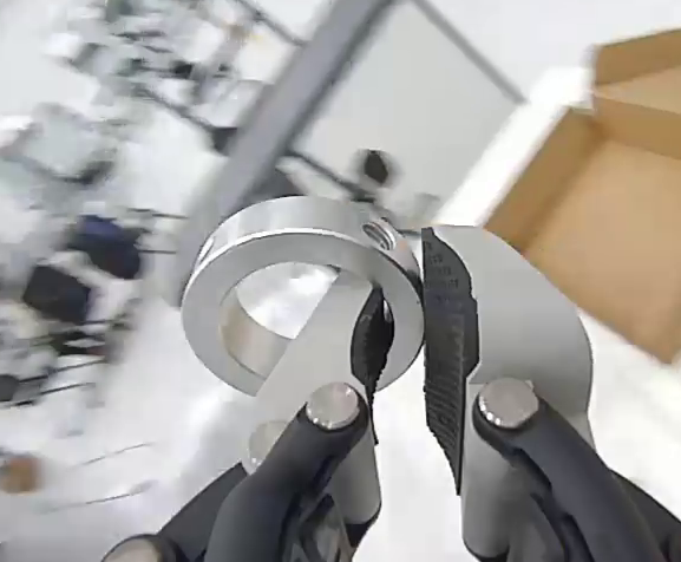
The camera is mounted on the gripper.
For this image, determine the depth of point x=615, y=301. Report lengths in centimeters. Roughly is fine.
It's about 58 cm away.
Distance from point x=675, y=498 to point x=499, y=4? Report lengths in centimeters. Roughly is fine.
Roughly 276 cm.
farther from camera: point x=499, y=4 than point x=82, y=82? Yes or no?
no
Is point x=167, y=63 or point x=440, y=266 the nearer one?
It's point x=440, y=266.
Give the depth of point x=563, y=0 relative to the camera. Report lengths in centimeters. Roughly is fine.
Its depth is about 225 cm.
How far off is point x=675, y=498 from whoever took this picture? Report lengths in centimeters. Roughly is fine.
It's 44 cm away.
Between point x=615, y=301 and point x=440, y=266, how far is it? Report lengths in centimeters. Roughly is fine.
Roughly 54 cm in a straight line.
